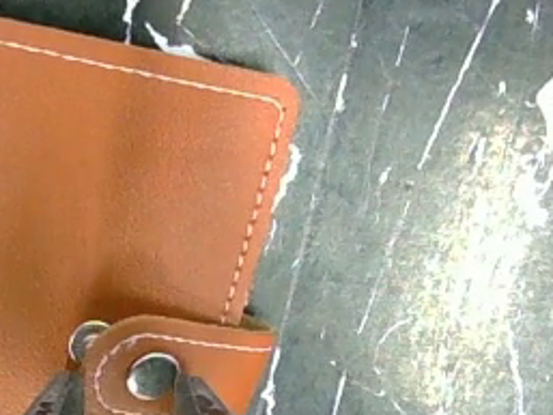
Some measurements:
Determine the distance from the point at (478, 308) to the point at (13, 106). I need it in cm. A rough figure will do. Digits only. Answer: 10
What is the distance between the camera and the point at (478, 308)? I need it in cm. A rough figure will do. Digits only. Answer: 18
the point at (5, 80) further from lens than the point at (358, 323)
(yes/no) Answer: no
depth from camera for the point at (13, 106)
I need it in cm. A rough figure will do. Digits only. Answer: 14
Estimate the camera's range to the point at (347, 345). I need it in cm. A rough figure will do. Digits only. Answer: 17
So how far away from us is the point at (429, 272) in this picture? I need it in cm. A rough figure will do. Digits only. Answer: 17
